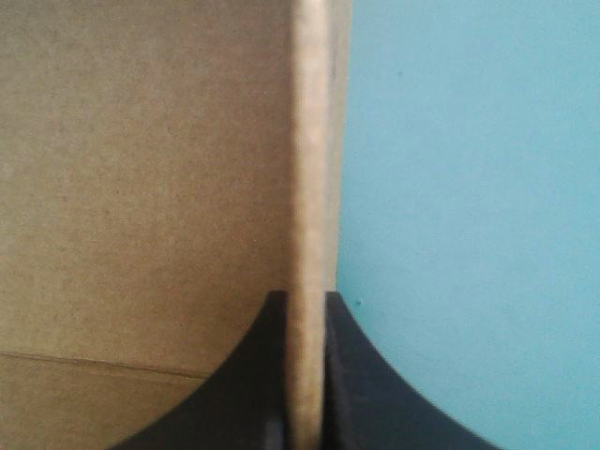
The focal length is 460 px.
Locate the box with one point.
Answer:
(140, 187)

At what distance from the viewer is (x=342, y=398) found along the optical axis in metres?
0.074

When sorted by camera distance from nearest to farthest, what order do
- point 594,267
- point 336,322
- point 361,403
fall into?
1. point 361,403
2. point 336,322
3. point 594,267

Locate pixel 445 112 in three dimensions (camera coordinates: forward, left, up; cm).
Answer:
(35.1, -11.1, 6.8)

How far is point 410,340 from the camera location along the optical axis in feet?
1.090

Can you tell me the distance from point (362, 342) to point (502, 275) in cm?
27.7

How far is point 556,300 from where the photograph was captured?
0.329m

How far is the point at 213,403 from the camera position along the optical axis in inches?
2.79

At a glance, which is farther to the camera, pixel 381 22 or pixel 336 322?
pixel 381 22

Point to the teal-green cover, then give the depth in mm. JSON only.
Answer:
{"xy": [469, 187], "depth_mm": 343}

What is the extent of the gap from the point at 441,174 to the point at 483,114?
0.055 metres

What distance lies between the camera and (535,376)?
12.73 inches

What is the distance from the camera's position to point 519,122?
0.346m

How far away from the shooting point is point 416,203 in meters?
0.345

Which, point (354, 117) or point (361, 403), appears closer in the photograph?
point (361, 403)

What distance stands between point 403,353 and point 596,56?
262mm

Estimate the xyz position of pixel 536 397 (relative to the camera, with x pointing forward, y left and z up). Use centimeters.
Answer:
(32.1, -16.3, -13.4)

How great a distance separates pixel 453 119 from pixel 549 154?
0.073m

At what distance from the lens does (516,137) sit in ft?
1.131
